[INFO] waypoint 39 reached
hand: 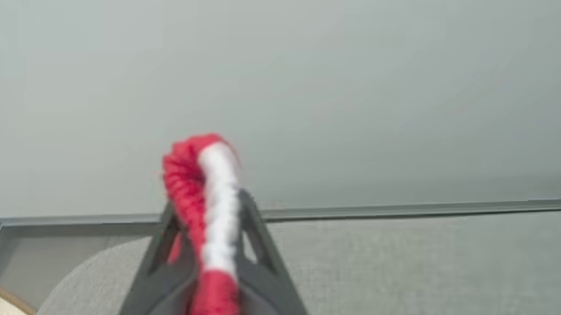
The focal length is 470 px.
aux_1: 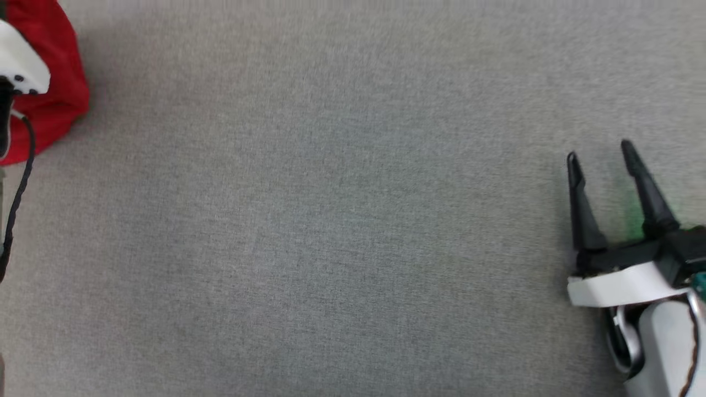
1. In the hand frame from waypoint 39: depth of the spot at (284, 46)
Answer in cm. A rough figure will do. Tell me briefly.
54cm or so.
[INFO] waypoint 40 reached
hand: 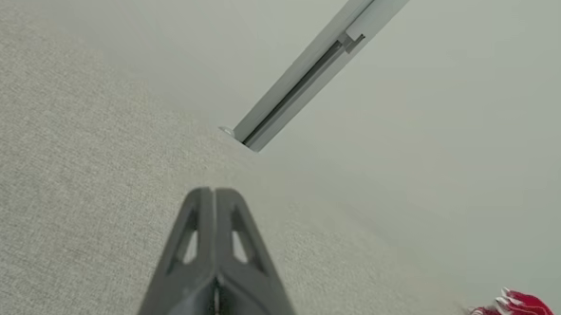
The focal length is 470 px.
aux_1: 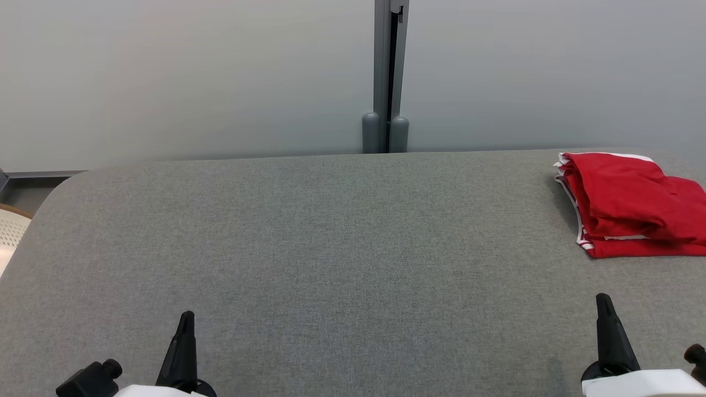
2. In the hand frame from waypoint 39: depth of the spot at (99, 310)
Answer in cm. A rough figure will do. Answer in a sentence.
The spot at (99, 310) sits about 26cm away.
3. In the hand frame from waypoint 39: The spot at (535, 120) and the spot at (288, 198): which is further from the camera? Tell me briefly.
The spot at (288, 198), I'd say.
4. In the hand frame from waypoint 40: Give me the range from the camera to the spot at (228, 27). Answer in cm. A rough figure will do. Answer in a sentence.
Its depth is about 74cm.
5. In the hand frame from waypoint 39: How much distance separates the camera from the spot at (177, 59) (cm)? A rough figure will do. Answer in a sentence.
That's 55cm.
